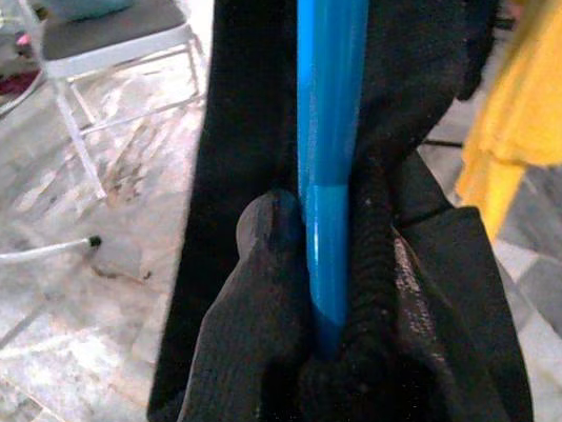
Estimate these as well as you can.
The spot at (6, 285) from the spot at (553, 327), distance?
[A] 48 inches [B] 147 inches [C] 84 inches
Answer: [A]
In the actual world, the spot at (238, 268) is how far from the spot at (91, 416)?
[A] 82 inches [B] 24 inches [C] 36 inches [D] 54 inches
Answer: [C]
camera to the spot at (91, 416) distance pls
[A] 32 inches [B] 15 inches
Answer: [A]
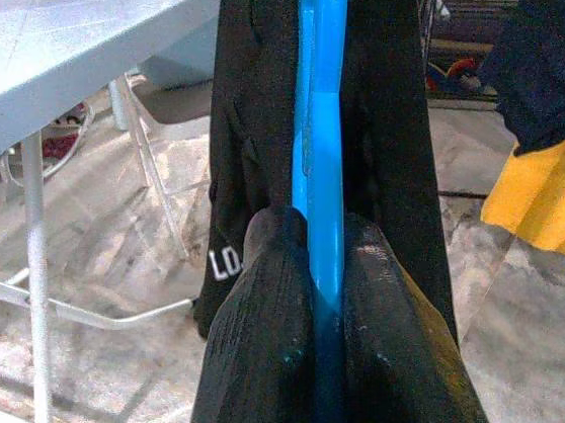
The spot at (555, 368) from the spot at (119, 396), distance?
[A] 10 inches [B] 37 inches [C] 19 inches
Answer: [B]
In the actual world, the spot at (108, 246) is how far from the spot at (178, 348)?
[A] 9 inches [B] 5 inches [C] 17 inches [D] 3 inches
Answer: [C]
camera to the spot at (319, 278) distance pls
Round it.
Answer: 3 inches
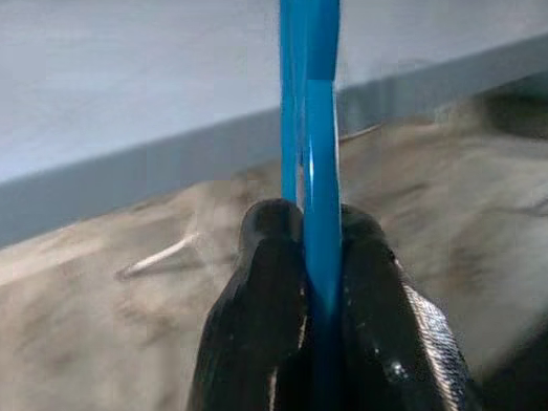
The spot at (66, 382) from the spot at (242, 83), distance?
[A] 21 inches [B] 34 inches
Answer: [B]
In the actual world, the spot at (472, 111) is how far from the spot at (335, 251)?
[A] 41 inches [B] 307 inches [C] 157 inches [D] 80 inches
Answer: [A]
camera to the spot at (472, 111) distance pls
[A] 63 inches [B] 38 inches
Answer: [B]
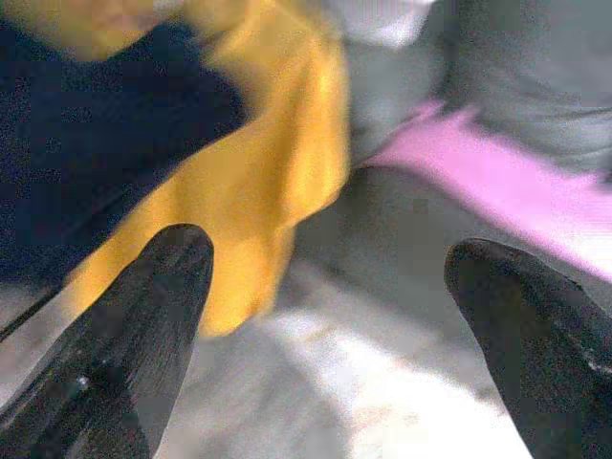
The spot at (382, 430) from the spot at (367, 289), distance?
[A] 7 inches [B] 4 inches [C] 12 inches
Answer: [C]
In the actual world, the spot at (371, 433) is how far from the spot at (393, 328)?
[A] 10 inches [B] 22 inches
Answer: [A]
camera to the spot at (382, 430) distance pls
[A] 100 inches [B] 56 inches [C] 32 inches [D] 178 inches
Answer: [C]
